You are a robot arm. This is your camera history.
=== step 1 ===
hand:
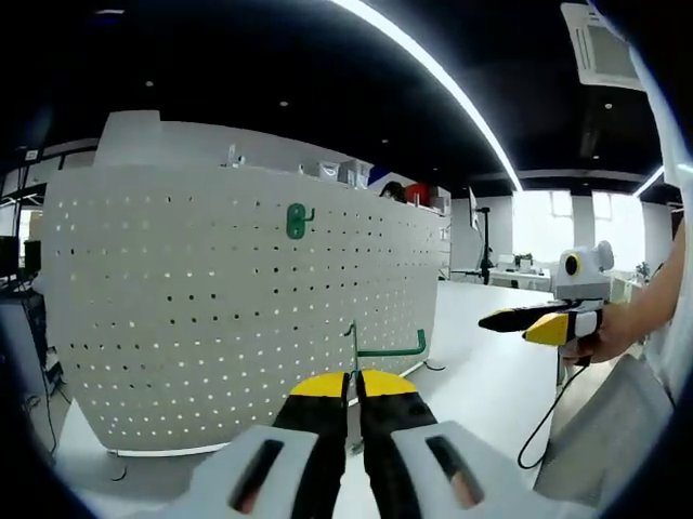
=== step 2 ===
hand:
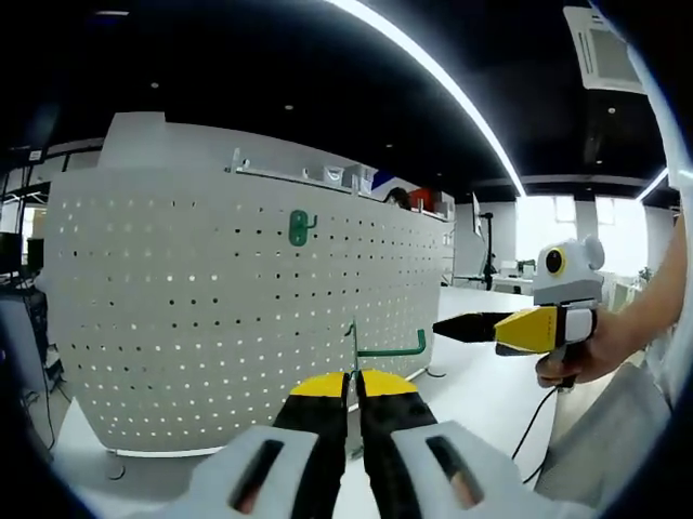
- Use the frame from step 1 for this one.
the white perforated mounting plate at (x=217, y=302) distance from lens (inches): 8.7
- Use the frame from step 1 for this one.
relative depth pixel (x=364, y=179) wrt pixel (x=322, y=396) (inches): 111.7
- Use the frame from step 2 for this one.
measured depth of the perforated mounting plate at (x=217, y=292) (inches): 8.7
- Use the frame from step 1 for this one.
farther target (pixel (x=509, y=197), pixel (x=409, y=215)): pixel (x=509, y=197)
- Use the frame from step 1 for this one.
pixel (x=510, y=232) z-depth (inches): 166.3
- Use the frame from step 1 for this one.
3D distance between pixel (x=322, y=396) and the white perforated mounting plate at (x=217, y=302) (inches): 7.7
